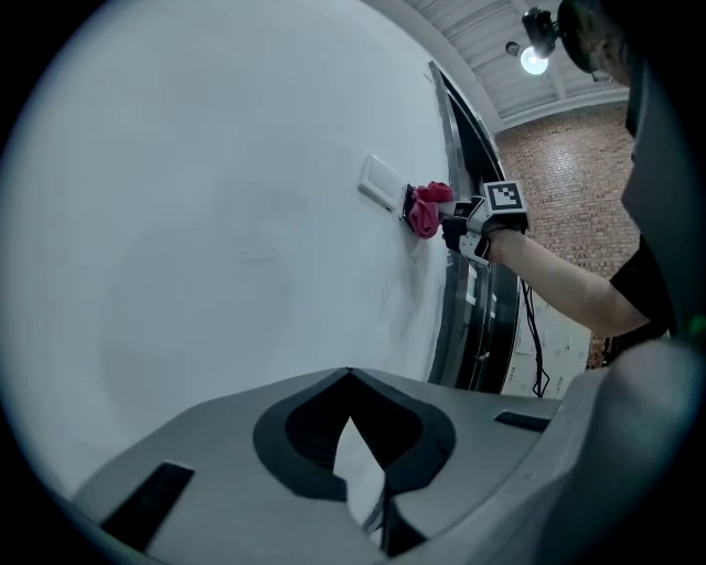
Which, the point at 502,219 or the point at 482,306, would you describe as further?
the point at 482,306

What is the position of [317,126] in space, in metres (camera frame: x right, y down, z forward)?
(-0.058, -0.250, 0.214)

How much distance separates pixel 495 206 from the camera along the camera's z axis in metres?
0.198

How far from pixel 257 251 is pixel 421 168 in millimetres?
431

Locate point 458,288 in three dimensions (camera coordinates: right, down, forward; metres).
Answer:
(0.258, 0.024, 0.367)

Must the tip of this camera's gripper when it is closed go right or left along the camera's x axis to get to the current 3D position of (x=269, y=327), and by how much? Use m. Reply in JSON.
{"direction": "left", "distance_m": 0.104}

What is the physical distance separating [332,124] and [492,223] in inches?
12.38

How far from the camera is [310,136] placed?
20.9 cm

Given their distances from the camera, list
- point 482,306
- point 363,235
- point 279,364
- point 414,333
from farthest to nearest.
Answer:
point 482,306
point 414,333
point 363,235
point 279,364

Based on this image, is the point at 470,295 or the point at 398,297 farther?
the point at 470,295

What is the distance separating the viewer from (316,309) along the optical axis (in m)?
0.212

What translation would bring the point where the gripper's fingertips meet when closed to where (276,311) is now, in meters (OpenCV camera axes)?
(-0.097, -0.015, 0.075)

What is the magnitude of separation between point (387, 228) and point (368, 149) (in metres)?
0.162

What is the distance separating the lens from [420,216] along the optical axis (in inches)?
11.98

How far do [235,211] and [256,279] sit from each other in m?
0.083

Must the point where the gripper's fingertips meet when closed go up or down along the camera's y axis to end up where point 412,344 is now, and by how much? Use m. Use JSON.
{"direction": "down", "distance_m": 0.081}

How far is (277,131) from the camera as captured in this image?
0.594ft

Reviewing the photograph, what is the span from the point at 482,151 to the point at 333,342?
1.753 m

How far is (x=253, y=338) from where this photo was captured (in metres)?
0.168

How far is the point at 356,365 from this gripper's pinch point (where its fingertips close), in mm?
156

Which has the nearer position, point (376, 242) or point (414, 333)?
point (376, 242)

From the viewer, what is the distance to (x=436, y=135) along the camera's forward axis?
45.3cm

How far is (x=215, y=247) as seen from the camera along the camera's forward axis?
0.150m

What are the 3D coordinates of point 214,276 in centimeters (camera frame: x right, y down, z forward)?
(-14.7, -0.3, 14.9)

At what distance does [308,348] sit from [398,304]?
17.6 cm

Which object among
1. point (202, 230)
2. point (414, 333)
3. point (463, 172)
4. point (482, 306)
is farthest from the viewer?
point (482, 306)

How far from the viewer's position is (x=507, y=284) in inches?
51.21
